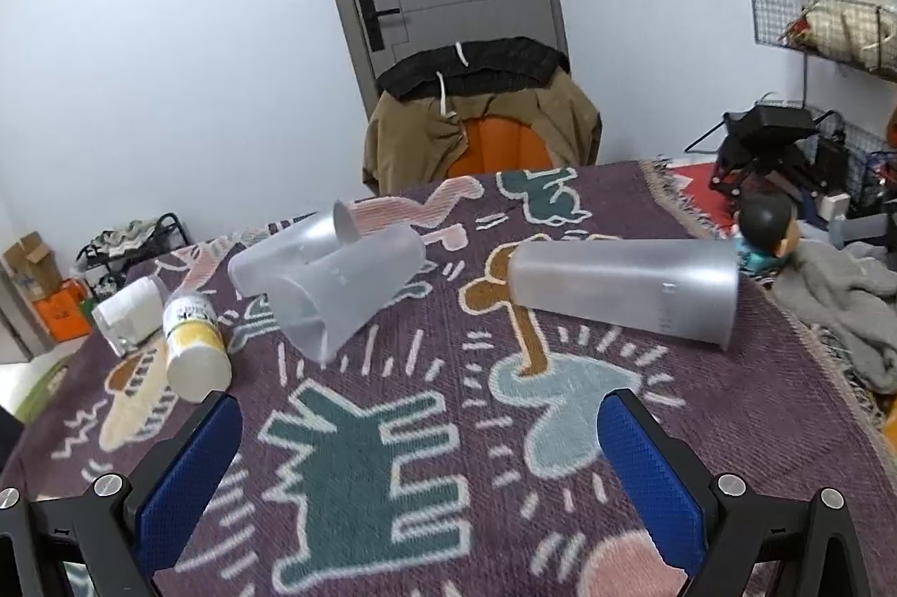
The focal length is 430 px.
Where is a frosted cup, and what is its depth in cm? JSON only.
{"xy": [326, 300], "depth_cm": 33.9}
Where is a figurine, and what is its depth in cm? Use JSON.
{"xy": [769, 232], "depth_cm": 27.9}
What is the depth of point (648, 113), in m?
1.106
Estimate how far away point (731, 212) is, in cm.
40.5
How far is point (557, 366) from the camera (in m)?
0.306
